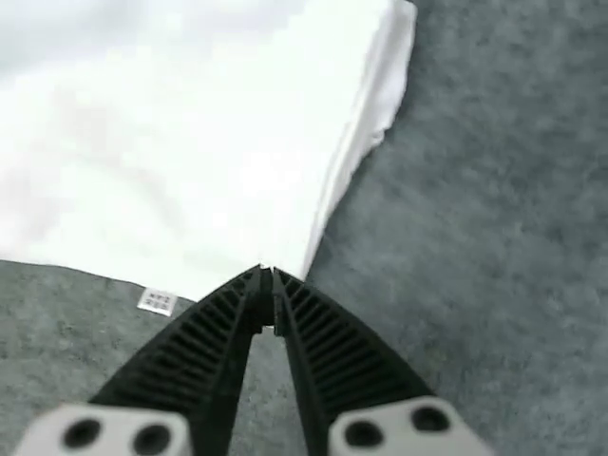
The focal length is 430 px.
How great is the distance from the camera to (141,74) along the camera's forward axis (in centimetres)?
17.8

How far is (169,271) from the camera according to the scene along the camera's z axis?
0.202m

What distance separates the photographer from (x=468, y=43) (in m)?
0.180

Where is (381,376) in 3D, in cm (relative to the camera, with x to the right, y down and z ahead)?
(1.7, 3.1, 8.8)

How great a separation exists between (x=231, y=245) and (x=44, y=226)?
0.086 m

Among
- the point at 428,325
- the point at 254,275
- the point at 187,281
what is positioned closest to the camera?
the point at 254,275

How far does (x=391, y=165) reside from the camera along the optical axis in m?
0.196

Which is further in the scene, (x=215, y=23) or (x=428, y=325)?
(x=428, y=325)

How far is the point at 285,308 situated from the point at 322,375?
2.7 centimetres

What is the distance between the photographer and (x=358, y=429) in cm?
7.5

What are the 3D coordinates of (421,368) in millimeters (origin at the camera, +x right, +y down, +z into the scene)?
(67, 79, 235)

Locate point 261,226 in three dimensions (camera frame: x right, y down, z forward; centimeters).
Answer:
(-1.6, 0.2, 19.1)

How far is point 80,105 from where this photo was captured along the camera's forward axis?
0.595 ft

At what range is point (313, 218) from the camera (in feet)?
0.603

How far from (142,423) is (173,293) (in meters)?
0.137

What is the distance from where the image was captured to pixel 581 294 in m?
0.222

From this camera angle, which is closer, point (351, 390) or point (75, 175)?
point (351, 390)

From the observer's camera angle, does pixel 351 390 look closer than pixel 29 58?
Yes

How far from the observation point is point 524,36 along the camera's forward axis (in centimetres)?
18.0

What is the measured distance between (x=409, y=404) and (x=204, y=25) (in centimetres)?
15.6

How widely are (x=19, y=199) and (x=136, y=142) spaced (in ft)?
0.198

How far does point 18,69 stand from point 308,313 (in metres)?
0.160

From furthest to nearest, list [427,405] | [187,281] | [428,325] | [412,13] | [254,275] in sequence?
[428,325], [187,281], [412,13], [254,275], [427,405]
